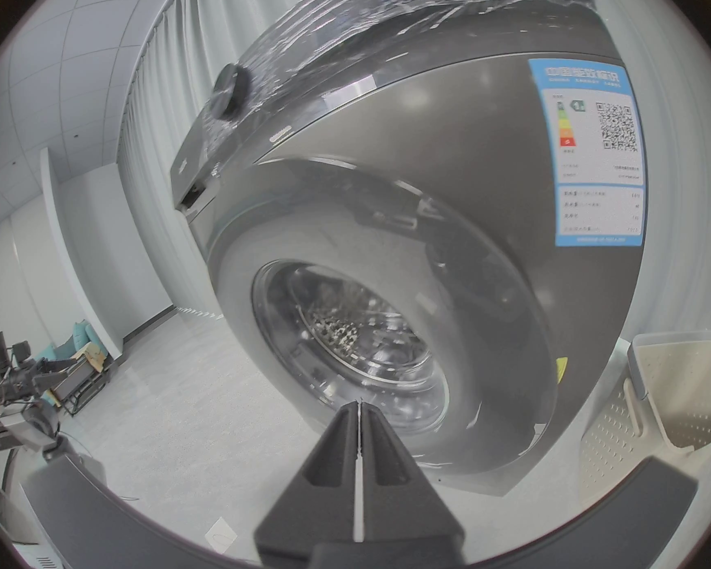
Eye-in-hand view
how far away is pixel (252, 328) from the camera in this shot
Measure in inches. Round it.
About 14 in from the camera.
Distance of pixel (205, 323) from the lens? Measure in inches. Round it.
Approximately 76 in.
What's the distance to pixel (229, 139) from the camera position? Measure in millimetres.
I'd estimate 176 mm.
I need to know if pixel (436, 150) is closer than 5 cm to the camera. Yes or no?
no
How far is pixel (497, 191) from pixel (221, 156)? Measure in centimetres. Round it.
Close to 27 cm.
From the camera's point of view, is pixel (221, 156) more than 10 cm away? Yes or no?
yes
